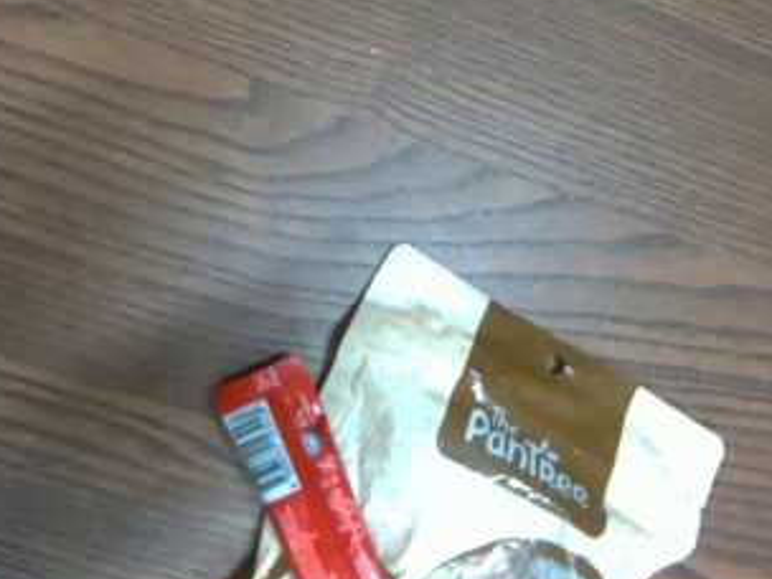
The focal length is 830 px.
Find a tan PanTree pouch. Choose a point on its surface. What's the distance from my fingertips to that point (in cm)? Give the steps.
Where the fingertips would meet: pixel (367, 467), depth: about 9.5 cm
Tan PanTree pouch: pixel (532, 473), depth: about 28.8 cm
Ahead = object depth - fingertip depth = 28.8 - 9.5 = 19.3 cm
Right of the fingertips: about 5.6 cm
Down from the fingertips: about 7.1 cm
Total distance = sqrt(ahead^2 + right^2 + down^2) = sqrt(19.3^2 + 5.6^2 + 7.1^2) = 21.3 cm
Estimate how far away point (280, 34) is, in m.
0.316
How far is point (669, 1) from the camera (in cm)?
35.3
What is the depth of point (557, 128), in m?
0.335
